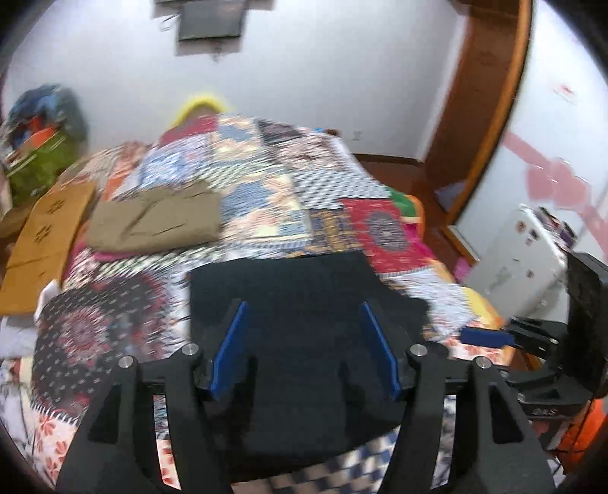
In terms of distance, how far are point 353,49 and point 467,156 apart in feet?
4.16

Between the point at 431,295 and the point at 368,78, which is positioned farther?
the point at 368,78

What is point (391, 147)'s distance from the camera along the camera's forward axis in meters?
2.03

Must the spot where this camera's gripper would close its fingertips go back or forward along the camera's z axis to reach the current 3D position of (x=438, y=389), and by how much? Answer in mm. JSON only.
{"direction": "back", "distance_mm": 78}

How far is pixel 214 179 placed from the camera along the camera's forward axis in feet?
1.81

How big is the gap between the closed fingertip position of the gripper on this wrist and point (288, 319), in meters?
0.11

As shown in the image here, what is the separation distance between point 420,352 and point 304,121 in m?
1.79

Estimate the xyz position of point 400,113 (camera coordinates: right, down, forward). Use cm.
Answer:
(86.5, -119.6, 175.1)

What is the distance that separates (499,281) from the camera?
0.75 m

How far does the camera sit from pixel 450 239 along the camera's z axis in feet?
4.38

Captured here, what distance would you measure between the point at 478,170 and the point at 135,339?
5.148ft

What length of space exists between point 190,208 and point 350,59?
5.378 feet

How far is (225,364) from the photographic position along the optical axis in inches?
2.92

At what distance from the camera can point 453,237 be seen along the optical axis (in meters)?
1.32

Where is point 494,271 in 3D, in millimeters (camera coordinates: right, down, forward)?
(854, 115, 793)

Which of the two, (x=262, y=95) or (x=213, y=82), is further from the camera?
(x=262, y=95)

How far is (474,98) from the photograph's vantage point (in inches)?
50.43

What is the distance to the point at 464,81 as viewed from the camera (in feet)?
4.32

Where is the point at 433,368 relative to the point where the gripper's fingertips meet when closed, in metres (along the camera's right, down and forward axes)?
(0.044, 0.006, -0.068)

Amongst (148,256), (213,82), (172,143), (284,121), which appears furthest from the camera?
(284,121)

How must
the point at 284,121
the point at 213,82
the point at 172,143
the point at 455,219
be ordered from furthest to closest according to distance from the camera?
the point at 284,121 > the point at 455,219 > the point at 213,82 > the point at 172,143

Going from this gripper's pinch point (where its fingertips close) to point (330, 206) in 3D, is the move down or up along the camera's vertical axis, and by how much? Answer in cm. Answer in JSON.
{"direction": "up", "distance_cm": 11.4}

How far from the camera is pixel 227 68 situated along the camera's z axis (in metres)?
1.09

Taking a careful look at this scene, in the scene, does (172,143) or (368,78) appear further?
(368,78)

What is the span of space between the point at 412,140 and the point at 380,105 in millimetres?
610

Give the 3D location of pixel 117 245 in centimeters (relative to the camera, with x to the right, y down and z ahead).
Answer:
(-33.8, 0.0, 32.3)

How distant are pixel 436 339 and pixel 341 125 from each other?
1802 mm
